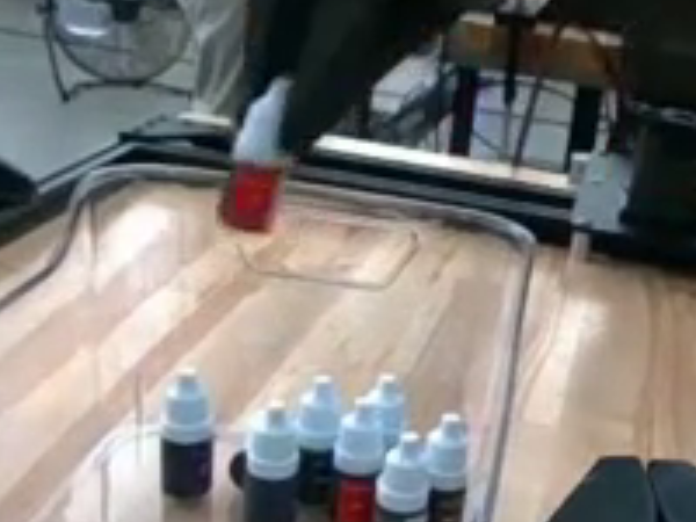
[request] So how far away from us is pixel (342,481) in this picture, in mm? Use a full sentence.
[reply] The scene depth at pixel (342,481) is 424 mm.
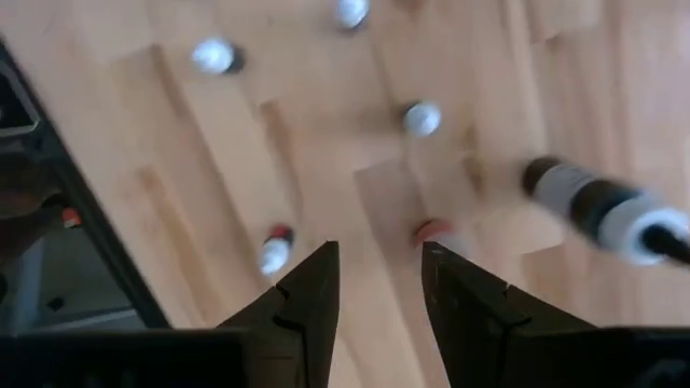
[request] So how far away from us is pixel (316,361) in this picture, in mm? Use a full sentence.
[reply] The scene depth at pixel (316,361) is 71 mm.
